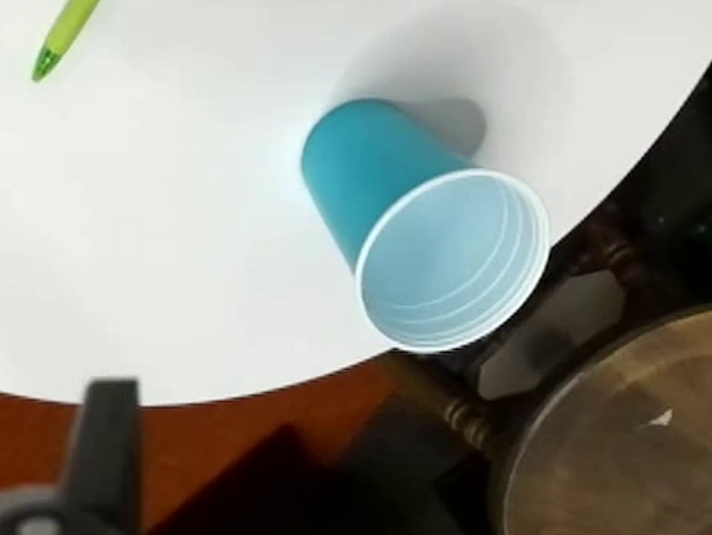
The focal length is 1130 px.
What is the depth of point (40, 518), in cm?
11.5
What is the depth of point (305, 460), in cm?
164.1
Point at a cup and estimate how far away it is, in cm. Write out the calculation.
Position in the image: (436, 222)
Edges: (302, 170), (523, 302)
Span in pixels = sqrt((523 - 302)**2 + (302 - 170)**2) = 257 px
Physical span ~ 12.8 cm
Depth = focal length * physical span / span in pixels = 1130 * 12.8 / 257 = 56.3 cm
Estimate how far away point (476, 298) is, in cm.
54.9
